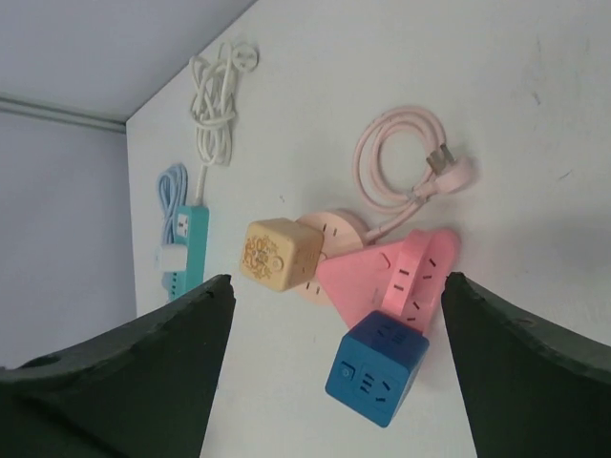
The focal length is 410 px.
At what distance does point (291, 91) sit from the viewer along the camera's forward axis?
20.95 inches

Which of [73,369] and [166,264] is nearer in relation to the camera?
[73,369]

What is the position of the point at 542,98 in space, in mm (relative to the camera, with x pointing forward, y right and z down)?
(312, 188, -104)

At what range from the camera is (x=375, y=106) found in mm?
435

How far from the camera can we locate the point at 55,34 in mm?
655

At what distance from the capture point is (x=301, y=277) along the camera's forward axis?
16.33 inches

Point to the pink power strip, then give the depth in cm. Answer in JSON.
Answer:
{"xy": [385, 277], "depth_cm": 36.4}

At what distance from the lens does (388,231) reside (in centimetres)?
41.7

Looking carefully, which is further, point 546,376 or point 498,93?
point 498,93

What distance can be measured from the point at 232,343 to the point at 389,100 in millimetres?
410

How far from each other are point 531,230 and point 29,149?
35.23 inches

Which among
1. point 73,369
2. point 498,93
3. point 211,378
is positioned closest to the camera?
point 73,369

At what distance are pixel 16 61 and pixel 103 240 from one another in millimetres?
362

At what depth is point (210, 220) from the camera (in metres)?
0.67

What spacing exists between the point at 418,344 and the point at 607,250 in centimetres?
15.7

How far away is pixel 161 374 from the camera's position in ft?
0.30

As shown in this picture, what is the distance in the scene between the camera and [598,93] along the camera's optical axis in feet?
0.94

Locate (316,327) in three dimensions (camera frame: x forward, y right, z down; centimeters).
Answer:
(49.6, 1.2, 11.8)
